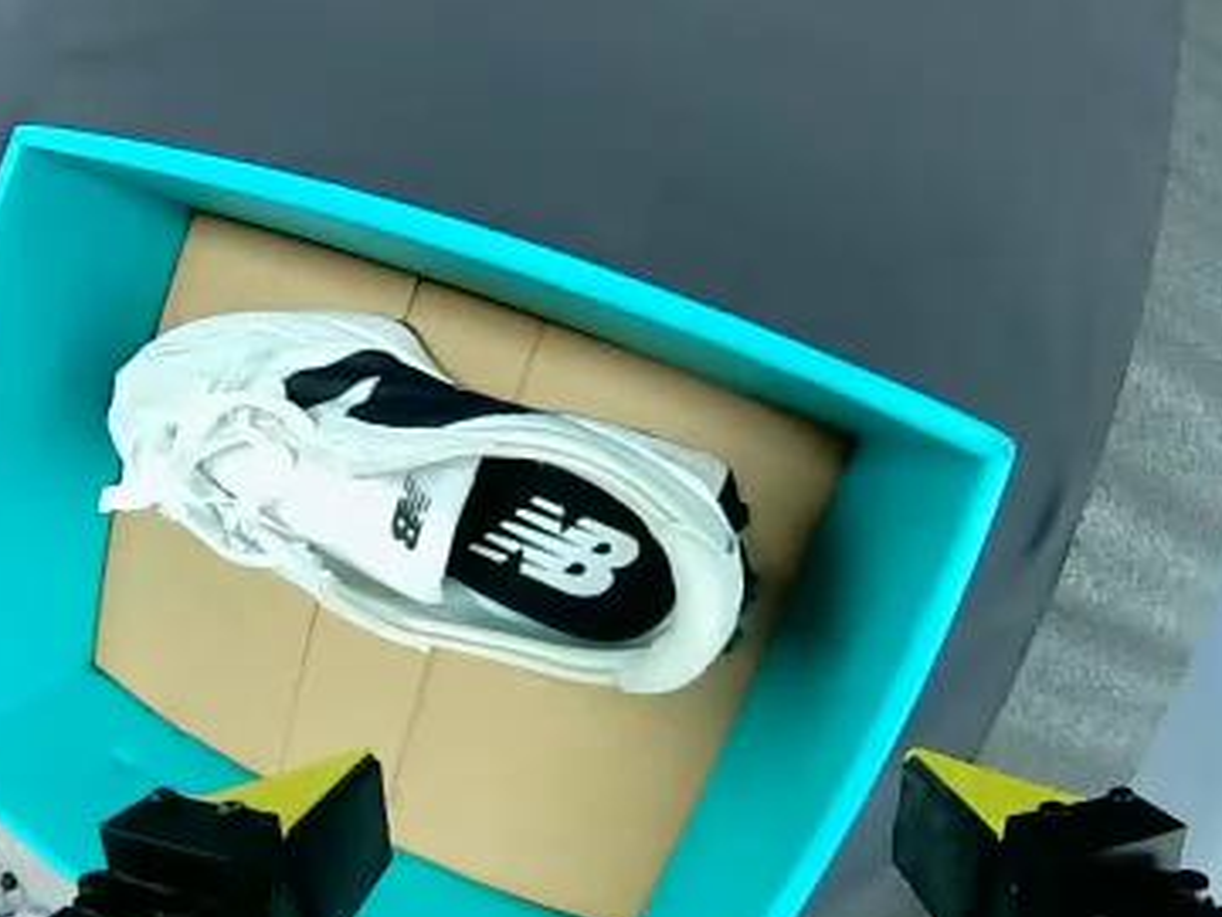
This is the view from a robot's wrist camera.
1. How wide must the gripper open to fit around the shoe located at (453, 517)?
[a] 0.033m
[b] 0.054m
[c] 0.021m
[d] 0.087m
[d] 0.087m
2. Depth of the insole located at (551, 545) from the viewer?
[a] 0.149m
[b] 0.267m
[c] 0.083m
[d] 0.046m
[b] 0.267m
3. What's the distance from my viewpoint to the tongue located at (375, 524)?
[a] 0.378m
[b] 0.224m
[b] 0.224m
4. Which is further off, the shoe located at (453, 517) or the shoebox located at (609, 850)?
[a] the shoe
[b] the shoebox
[b] the shoebox
